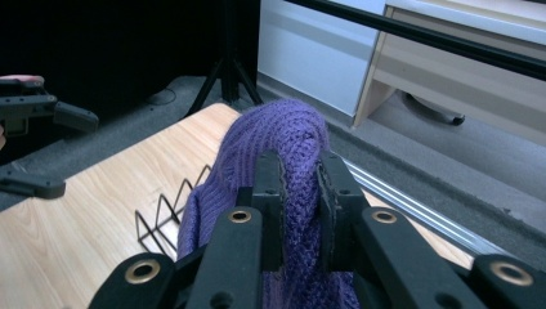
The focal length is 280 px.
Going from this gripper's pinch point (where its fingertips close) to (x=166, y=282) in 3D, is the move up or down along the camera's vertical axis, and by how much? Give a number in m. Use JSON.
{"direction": "down", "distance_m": 0.018}

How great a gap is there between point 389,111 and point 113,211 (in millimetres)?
1675

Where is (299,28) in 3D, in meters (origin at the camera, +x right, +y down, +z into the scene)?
(0.148, -0.689, 1.535)

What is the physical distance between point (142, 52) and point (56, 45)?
0.395 meters

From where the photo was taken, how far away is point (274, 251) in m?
0.080

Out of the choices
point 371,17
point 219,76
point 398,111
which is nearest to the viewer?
point 371,17

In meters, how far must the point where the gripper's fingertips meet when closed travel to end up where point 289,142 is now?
0.012

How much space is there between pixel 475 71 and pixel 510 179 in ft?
2.107

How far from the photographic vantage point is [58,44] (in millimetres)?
1182

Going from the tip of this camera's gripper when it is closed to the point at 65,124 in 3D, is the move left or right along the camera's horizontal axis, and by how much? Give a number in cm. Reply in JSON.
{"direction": "left", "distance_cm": 23.5}

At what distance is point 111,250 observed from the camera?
444mm

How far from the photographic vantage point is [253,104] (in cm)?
178.9

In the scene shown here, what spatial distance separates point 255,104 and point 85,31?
873 mm

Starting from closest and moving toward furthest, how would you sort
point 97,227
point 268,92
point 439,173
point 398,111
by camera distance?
point 97,227 → point 439,173 → point 398,111 → point 268,92

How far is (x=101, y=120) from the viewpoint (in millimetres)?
1507

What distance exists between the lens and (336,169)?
0.301 ft

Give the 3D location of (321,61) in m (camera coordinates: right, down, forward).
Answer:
(0.271, -0.517, 1.553)

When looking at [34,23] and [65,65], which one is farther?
[65,65]

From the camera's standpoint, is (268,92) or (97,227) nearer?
(97,227)

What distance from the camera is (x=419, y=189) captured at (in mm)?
1323

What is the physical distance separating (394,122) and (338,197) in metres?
1.771

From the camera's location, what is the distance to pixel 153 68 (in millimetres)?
1603

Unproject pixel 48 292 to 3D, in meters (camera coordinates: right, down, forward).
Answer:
(-0.318, 0.197, 0.394)

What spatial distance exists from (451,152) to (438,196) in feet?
1.178

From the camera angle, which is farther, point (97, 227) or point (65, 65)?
point (65, 65)

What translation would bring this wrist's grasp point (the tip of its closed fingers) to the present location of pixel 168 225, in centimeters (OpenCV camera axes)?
(-18.9, 11.7, 36.9)

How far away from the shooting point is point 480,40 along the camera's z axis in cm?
102.6
